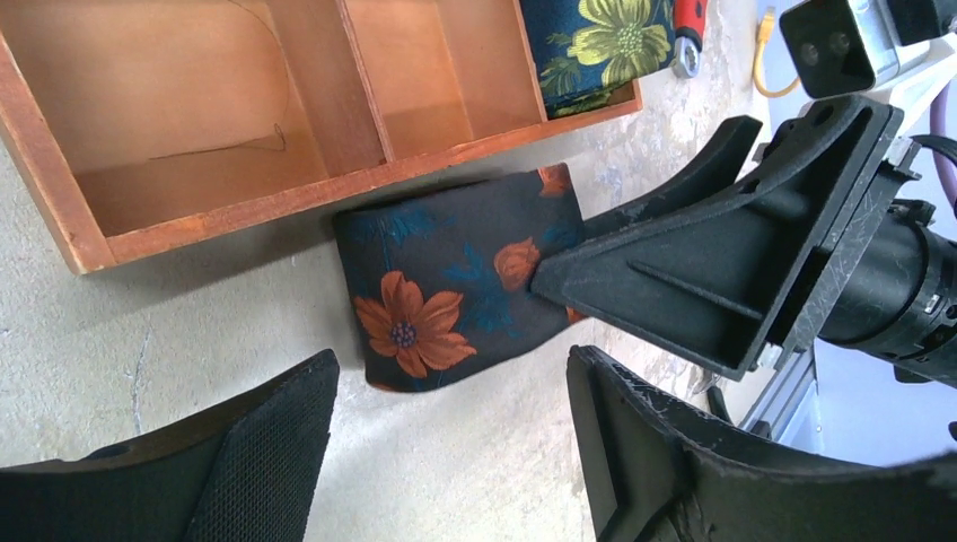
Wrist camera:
### How far is the fingertip position from the wooden tray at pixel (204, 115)? Tell me briefly.
About 0.120 m from the wooden tray.

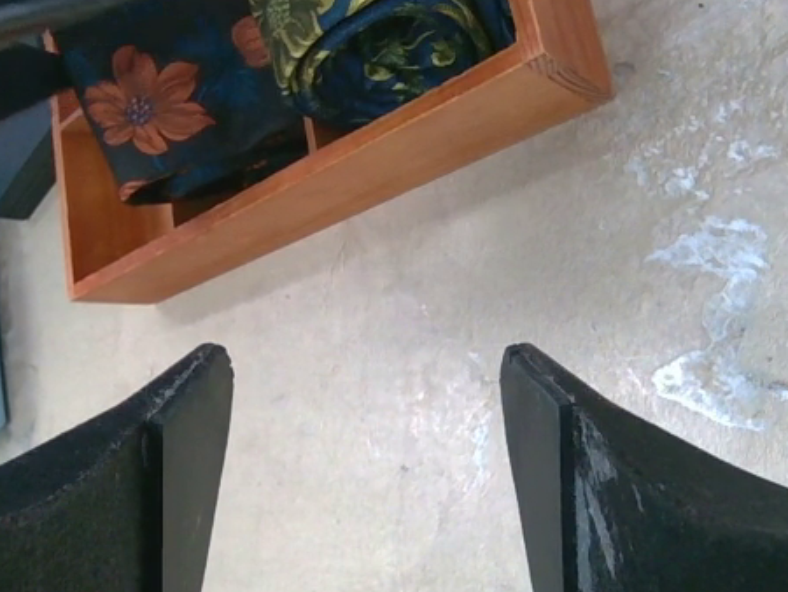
### How far is the fingertip position from the wooden tray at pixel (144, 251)? Tell me briefly.
About 0.194 m from the wooden tray.

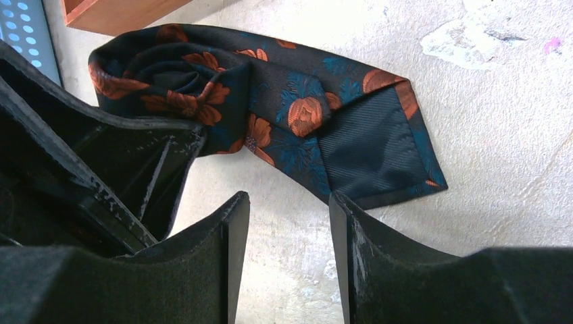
### How far is the fingertip position from the wooden tray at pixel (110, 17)? Tell me briefly.
About 0.213 m from the wooden tray.

